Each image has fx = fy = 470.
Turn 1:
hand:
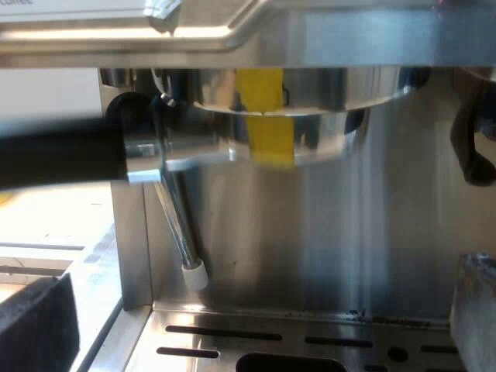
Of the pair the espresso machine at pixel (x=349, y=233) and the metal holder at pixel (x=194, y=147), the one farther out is the espresso machine.
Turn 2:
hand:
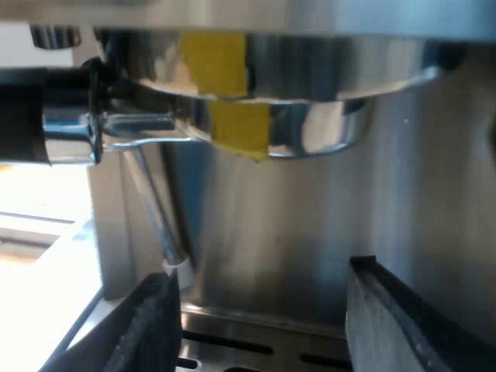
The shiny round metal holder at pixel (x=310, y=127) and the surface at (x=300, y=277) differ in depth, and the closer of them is the shiny round metal holder at pixel (x=310, y=127).
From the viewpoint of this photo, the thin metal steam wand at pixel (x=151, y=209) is 219 mm away.
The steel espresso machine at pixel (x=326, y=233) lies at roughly 213 mm from the camera.
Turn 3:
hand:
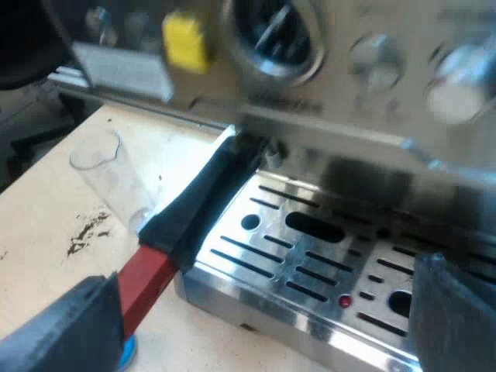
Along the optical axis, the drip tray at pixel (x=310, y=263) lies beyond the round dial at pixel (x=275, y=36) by 187 mm.
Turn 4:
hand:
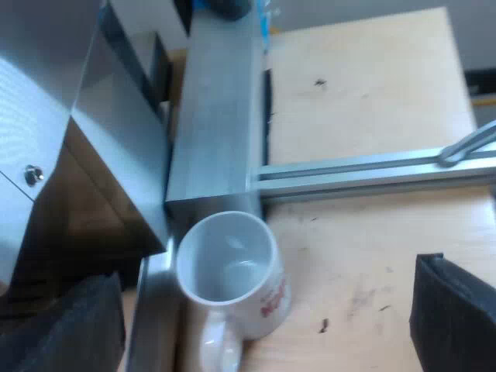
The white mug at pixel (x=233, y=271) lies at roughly 432 mm from the camera.
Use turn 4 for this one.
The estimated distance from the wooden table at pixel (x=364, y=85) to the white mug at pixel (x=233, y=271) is 283 mm.
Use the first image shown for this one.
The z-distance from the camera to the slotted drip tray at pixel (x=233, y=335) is 267 mm.
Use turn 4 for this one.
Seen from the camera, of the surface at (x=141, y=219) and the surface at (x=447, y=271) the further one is the surface at (x=141, y=219).
